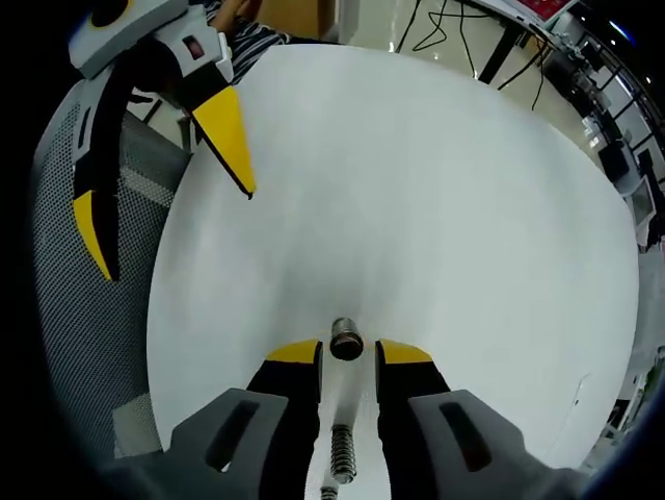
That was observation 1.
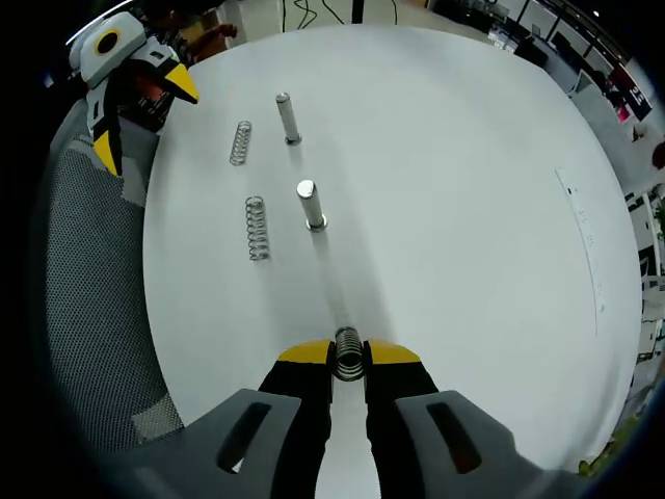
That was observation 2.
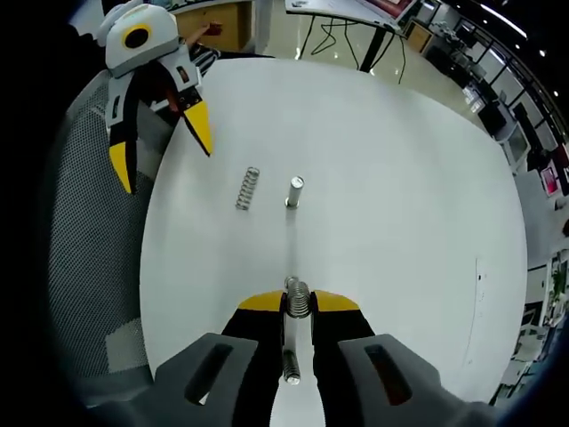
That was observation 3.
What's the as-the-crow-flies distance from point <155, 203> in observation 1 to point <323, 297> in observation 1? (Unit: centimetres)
19.9 cm
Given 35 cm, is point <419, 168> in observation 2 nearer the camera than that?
Yes
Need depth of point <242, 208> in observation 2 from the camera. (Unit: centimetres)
18.0 cm
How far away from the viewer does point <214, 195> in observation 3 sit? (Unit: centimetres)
22.0 cm
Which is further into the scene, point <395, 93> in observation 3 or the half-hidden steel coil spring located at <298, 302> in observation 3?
Point <395, 93> in observation 3
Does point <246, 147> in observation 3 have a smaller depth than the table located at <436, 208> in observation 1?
No
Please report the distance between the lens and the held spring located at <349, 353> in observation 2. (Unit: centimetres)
11.1 cm
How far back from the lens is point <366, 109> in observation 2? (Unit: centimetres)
21.3 cm
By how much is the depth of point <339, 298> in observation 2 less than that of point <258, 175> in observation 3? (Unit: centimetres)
7.1 cm
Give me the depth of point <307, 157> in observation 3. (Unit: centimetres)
25.0 cm
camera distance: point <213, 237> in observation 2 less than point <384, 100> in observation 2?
Yes
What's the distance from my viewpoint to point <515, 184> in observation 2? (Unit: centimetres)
19.3 cm
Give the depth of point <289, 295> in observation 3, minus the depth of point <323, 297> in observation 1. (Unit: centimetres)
-3.4 cm
